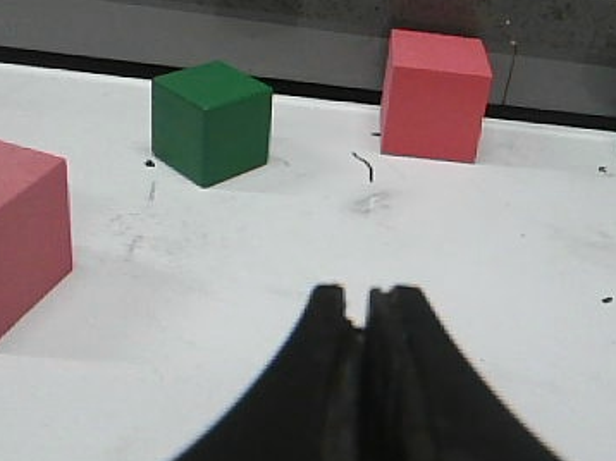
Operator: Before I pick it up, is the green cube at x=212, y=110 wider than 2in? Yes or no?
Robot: Yes.
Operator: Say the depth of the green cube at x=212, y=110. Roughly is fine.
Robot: About 44cm from the camera.
